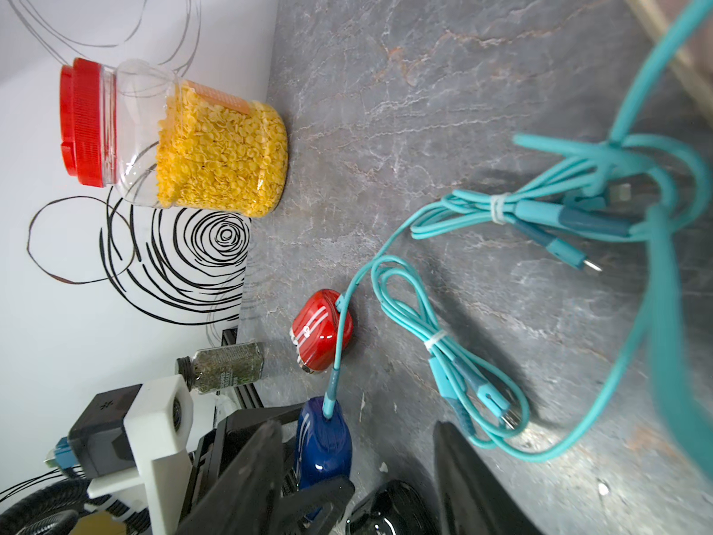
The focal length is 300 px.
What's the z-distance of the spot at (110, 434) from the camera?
15 centimeters
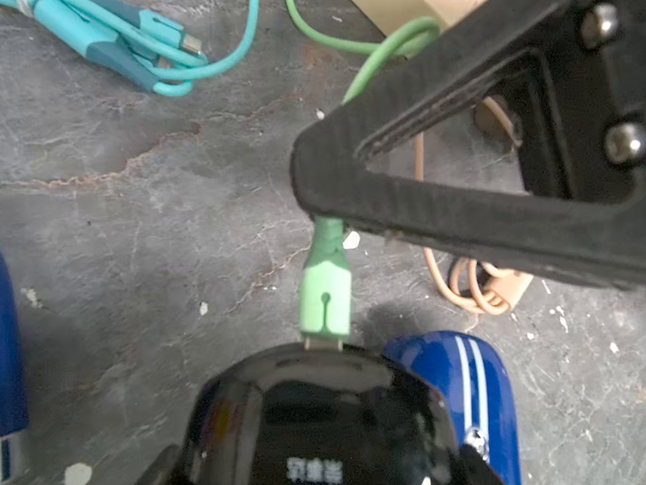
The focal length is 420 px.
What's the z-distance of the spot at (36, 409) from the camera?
12 centimeters
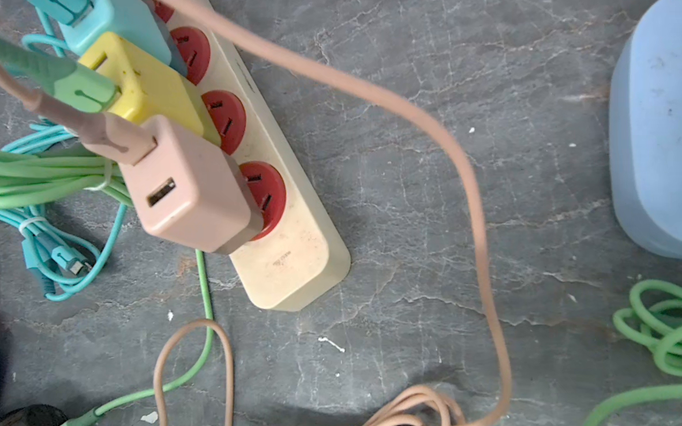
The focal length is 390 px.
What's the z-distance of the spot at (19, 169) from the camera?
14 centimeters
